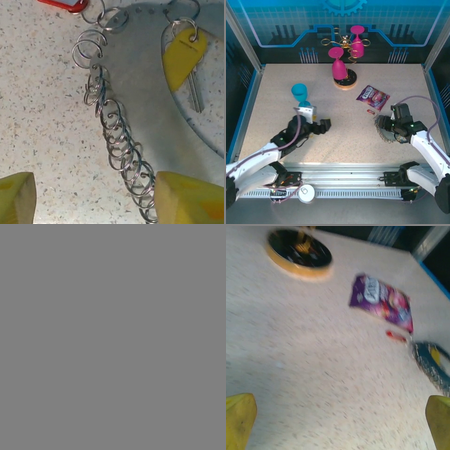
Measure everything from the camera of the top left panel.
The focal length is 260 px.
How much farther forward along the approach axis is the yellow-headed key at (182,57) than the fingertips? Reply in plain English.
About 10.3 cm along the axis.

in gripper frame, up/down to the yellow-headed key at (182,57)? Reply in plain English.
Roughly 1.1 cm up.

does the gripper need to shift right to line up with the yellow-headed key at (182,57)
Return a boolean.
True

